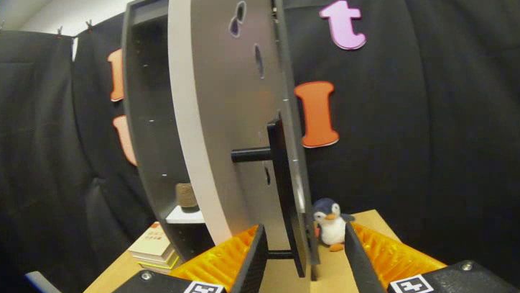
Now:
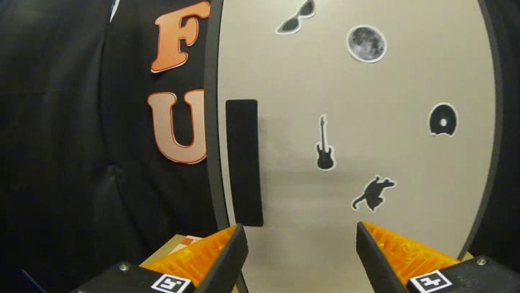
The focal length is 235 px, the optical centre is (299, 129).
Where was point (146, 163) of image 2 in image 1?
[122, 172]
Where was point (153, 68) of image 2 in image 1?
[112, 98]
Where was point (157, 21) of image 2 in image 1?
[109, 58]
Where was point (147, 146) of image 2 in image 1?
[120, 159]
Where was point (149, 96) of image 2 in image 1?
[114, 120]
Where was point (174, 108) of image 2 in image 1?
[129, 128]
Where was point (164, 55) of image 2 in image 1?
[118, 86]
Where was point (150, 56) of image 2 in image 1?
[109, 88]
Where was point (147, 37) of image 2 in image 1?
[104, 72]
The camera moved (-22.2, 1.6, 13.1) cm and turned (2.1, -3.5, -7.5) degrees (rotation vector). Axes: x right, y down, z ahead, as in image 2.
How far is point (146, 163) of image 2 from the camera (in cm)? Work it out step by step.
Match in image 1: (122, 172)
Lens distortion: too large to triangulate
Estimated depth ~ 81.1 cm
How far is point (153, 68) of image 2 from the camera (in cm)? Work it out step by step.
Match in image 1: (112, 98)
Lens distortion: too large to triangulate
Estimated depth ~ 78.3 cm
